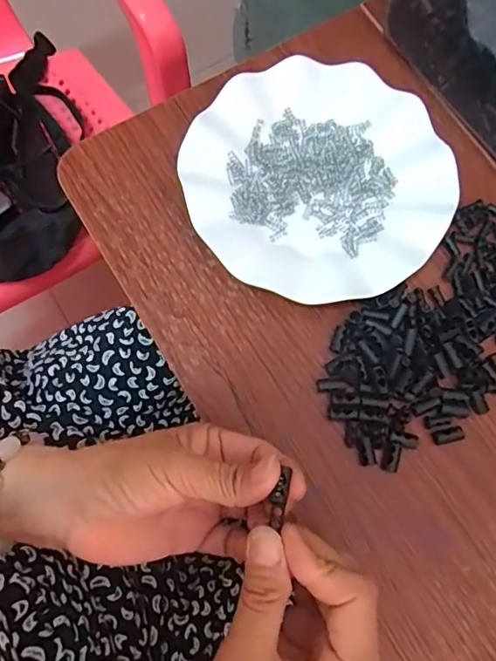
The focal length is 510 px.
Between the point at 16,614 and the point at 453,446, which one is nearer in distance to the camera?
the point at 16,614

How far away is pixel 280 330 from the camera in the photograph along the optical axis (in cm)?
35.2

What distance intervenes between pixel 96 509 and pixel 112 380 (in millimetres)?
184

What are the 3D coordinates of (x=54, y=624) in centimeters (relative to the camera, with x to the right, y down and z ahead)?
(-11.3, 17.2, 29.5)

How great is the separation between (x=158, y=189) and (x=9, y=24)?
476 millimetres

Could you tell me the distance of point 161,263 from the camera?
36.2 centimetres

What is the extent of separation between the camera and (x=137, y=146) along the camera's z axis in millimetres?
380

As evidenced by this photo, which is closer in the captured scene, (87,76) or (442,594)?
(442,594)

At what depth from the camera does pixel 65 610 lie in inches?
11.93

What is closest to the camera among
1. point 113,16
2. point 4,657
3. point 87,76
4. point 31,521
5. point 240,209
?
point 4,657

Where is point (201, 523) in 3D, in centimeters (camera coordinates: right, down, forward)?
(-2.7, 11.3, 29.6)

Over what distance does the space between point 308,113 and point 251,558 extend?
31.1cm

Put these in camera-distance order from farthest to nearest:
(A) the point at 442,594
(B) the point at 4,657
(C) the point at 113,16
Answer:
1. (C) the point at 113,16
2. (A) the point at 442,594
3. (B) the point at 4,657

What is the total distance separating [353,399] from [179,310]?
133 mm

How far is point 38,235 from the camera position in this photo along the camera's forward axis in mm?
572

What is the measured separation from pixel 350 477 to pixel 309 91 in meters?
0.282

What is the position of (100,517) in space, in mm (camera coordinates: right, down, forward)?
(-73, 93, 252)

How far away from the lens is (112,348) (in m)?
0.432

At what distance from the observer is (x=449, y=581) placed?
12.30 inches

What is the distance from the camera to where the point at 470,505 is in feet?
1.058

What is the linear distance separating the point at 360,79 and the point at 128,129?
0.586 feet

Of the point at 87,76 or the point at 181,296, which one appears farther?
the point at 87,76

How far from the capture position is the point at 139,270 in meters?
0.359
